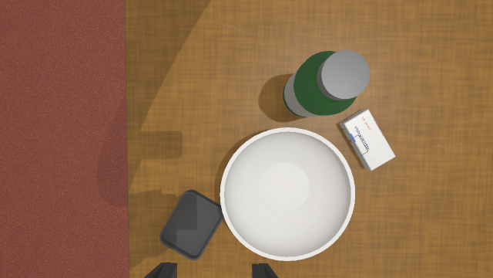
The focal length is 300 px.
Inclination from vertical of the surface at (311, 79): 22°
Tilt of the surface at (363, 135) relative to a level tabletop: 0°
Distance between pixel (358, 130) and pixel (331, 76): 140mm
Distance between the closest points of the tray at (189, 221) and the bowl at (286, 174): 15mm
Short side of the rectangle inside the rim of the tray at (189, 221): 48mm
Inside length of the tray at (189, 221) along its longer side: 63mm
